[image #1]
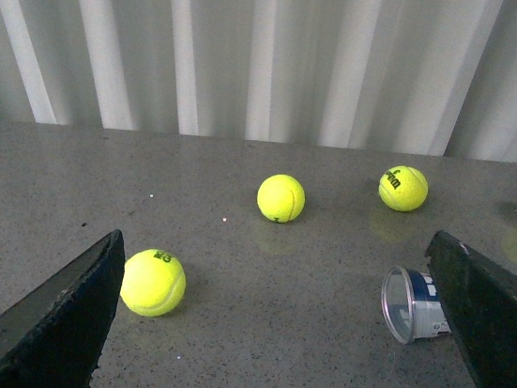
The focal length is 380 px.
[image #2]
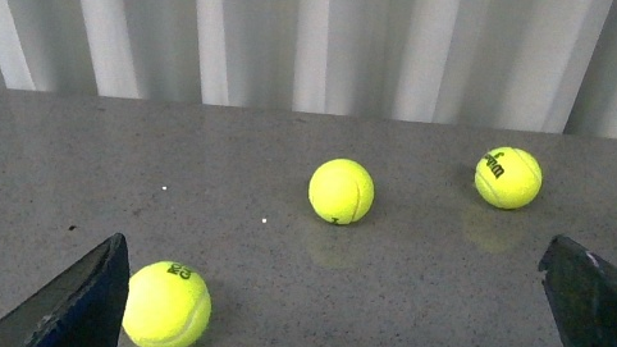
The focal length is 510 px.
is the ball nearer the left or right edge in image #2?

Left

